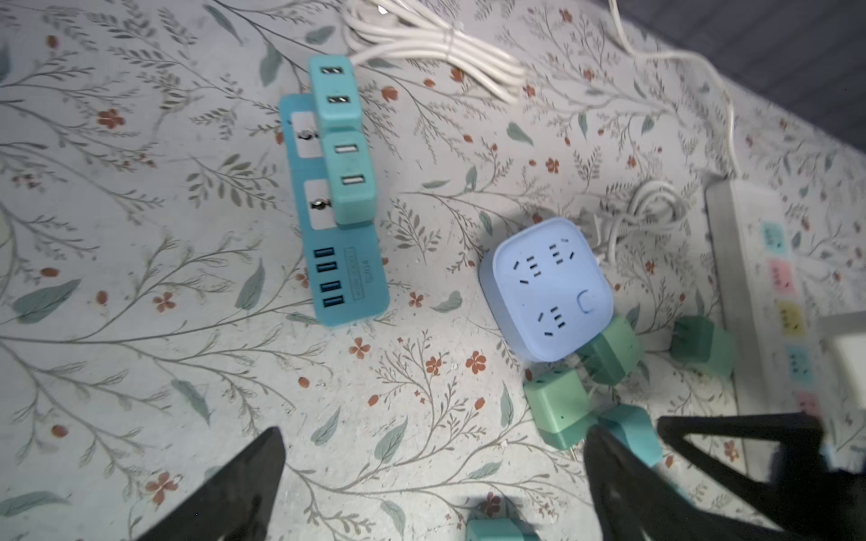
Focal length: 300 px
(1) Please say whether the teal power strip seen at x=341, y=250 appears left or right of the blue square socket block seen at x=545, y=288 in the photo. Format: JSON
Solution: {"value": "left"}
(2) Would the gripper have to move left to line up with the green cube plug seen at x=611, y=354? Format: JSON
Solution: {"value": false}
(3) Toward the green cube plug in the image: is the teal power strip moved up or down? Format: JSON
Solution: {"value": "down"}
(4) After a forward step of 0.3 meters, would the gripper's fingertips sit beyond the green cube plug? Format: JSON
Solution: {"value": true}
